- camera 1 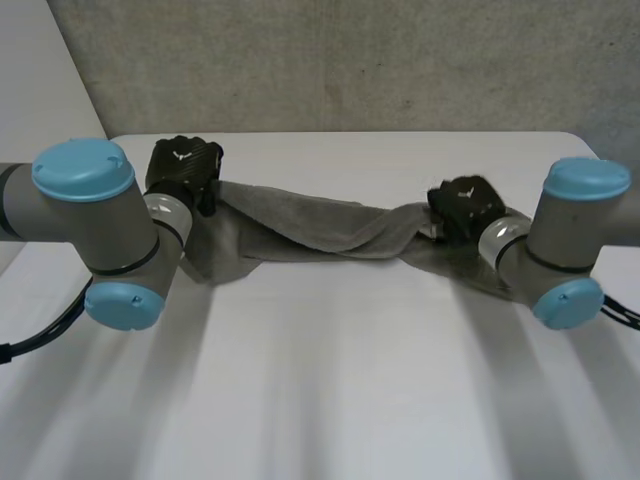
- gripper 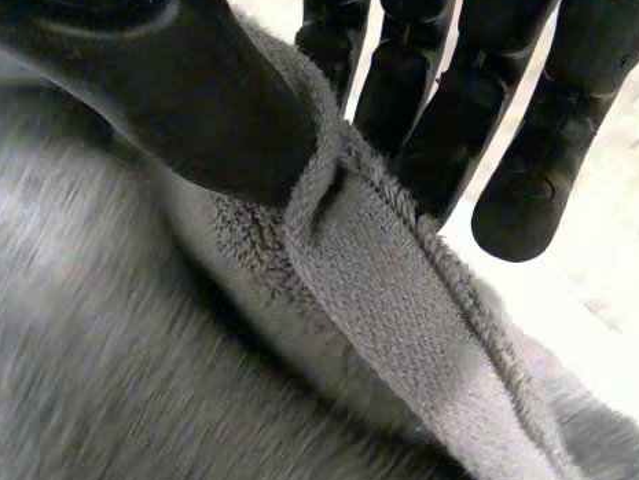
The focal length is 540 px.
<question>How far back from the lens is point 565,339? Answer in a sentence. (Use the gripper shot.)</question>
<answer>The distance from the camera to point 565,339 is 41.4 centimetres.</answer>
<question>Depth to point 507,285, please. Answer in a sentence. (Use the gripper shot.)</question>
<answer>Along the camera's viewing axis, point 507,285 is 43.1 centimetres out.</answer>
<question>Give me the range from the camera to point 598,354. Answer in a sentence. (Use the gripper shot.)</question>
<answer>The estimated depth of point 598,354 from the camera is 42.9 centimetres.</answer>
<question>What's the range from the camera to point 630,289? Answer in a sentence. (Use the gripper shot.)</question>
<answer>Measured from the camera, point 630,289 is 47.8 centimetres away.</answer>
